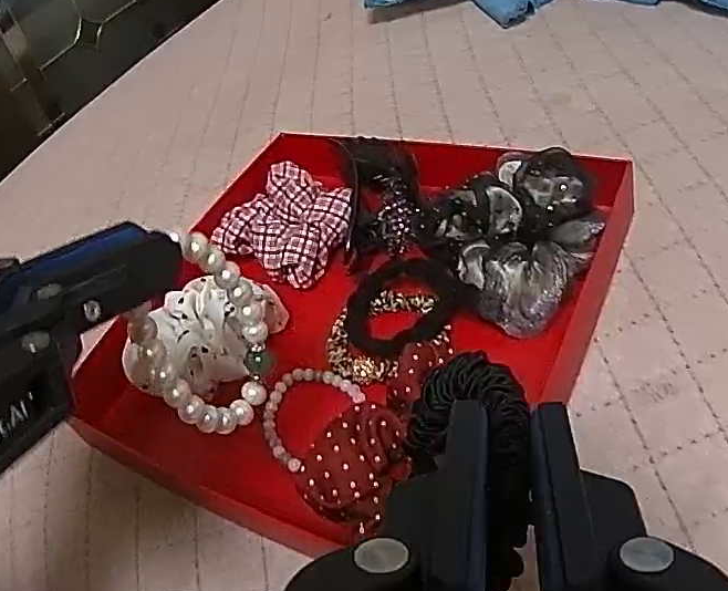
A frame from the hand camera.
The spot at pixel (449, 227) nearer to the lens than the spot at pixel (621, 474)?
No
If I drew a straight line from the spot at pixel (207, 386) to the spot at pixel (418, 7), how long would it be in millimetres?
449
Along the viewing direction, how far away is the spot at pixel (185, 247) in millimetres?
223
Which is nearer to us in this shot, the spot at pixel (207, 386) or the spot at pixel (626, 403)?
spot at pixel (626, 403)
